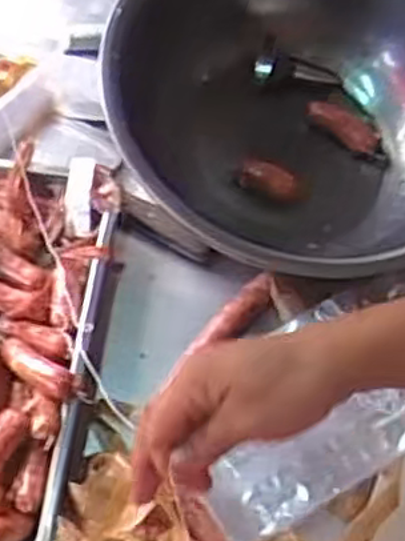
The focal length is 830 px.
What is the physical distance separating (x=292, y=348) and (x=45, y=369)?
0.351 metres

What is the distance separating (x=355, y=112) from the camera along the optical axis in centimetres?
89.4

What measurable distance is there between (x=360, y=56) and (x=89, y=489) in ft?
1.741

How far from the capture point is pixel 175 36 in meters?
0.849

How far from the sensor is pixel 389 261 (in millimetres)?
698

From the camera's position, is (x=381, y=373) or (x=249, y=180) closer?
(x=381, y=373)

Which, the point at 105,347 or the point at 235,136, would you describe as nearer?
the point at 105,347

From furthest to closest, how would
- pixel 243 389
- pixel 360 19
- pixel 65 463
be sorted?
1. pixel 360 19
2. pixel 65 463
3. pixel 243 389

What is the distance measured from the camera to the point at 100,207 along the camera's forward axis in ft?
2.624

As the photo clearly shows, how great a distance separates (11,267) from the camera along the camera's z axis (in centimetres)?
78.6

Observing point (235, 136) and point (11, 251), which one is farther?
point (235, 136)

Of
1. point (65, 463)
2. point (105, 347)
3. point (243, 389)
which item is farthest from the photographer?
point (105, 347)

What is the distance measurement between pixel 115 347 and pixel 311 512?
232mm

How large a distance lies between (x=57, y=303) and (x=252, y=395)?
38.3 centimetres

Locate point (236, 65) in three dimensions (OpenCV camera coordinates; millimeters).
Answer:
(35, -218, 900)

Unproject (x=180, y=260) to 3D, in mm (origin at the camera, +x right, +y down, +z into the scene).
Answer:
(-22, -10, 823)

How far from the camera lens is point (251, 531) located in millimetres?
699

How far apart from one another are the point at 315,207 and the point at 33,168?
0.945 feet

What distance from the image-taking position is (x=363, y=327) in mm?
436

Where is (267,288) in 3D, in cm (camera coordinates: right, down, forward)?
(6.0, 1.7, 78.2)

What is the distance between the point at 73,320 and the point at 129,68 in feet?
0.880

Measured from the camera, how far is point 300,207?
0.853m

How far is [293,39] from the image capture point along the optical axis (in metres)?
0.896
